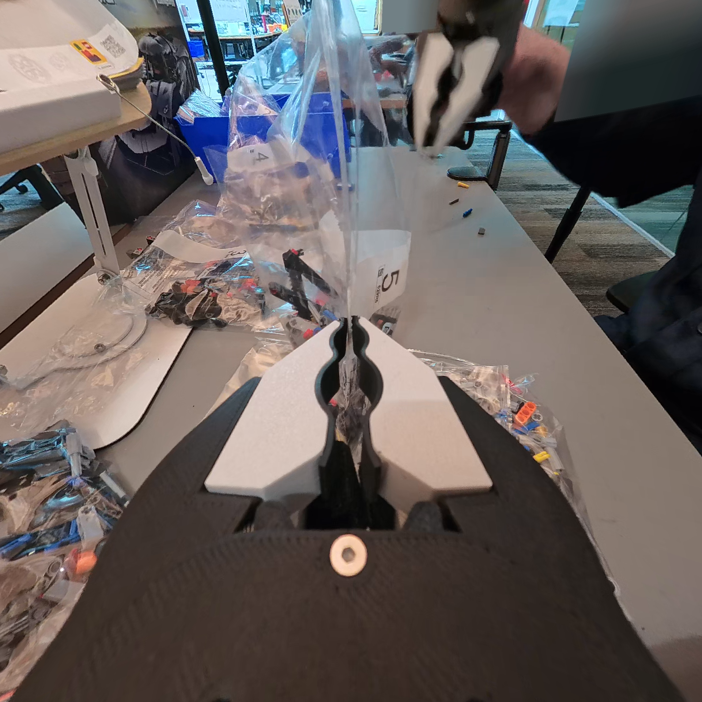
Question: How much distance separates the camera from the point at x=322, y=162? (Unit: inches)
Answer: It's about 7.4 in away.

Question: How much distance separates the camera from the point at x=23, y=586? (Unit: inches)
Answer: It's about 5.7 in away.

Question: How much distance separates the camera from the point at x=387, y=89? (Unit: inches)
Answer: It's about 54.4 in away.

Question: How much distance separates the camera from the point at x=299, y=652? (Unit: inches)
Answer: It's about 1.6 in away.

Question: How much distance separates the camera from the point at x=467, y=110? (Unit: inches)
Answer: It's about 10.8 in away.

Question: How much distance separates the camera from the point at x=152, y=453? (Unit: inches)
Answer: It's about 8.3 in away.

